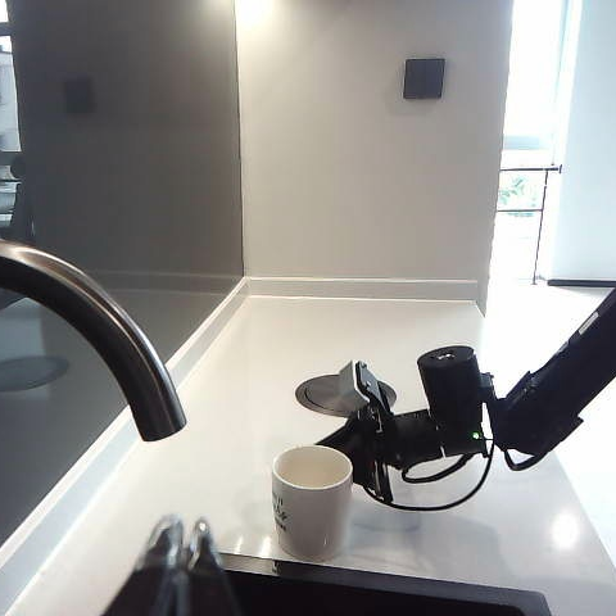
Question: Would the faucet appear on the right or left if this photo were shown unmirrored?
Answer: left

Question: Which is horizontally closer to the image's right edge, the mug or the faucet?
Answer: the mug

